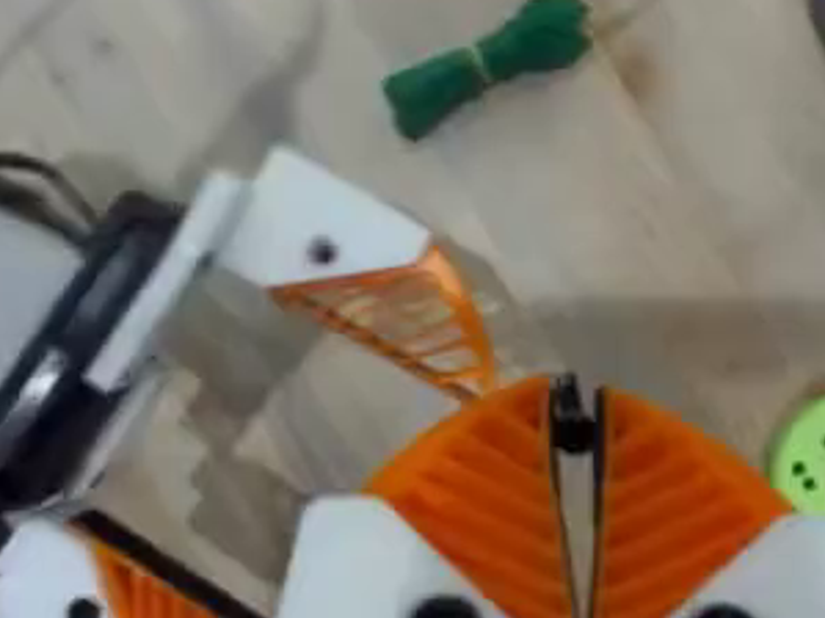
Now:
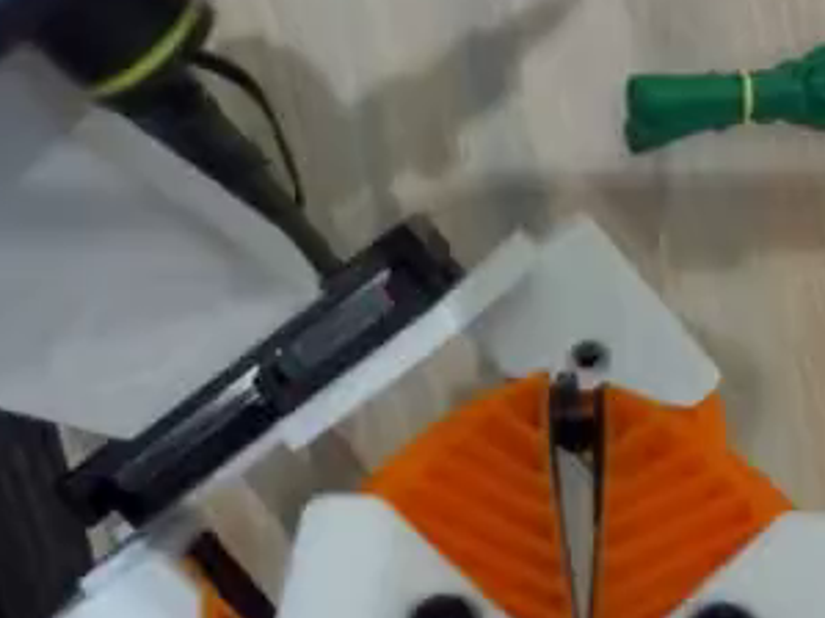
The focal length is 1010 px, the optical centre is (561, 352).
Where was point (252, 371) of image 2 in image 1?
[58, 346]
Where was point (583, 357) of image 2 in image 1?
[318, 253]
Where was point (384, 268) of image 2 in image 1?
[128, 229]
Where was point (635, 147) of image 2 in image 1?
[412, 136]
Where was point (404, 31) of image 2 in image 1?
[192, 110]
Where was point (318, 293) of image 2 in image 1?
[80, 262]
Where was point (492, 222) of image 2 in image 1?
hidden
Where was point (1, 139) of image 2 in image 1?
out of view
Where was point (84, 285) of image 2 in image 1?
out of view
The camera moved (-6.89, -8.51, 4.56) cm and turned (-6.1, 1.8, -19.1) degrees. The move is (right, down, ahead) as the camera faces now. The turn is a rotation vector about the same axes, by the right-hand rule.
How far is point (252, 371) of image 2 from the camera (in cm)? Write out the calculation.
Same point in image 1: (58, 346)
Lens distortion: small
With the camera's turn undone = (58, 346) rotated by (6.1, -1.8, 19.1) degrees = (59, 64)
Parallax in y = 64 - 371 = -307 px
Pixels from centre = 64 - 352 = -288 px
Depth = (focal length * move down - pixels from centre * move ahead) / parallax = (1010 * (-8.51) - (-288) * 4.56) / (-307) = (-8595.1 - (-1313.28)) / (-307) = -7281.82 / (-307) = 23.7 cm
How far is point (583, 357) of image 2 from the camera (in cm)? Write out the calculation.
Same point in image 1: (318, 253)
Lens distortion: small
With the camera's turn undone = (318, 253) rotated by (6.1, -1.8, 19.1) degrees = (345, 62)
Parallax in y = 62 - 357 = -295 px
Pixels from centre = 62 - 352 = -290 px
Depth = (focal length * move down - pixels from centre * move ahead) / parallax = (1010 * (-8.51) - (-290) * 4.56) / (-295) = (-8595.1 - (-1322.4)) / (-295) = -7272.7 / (-295) = 24.7 cm
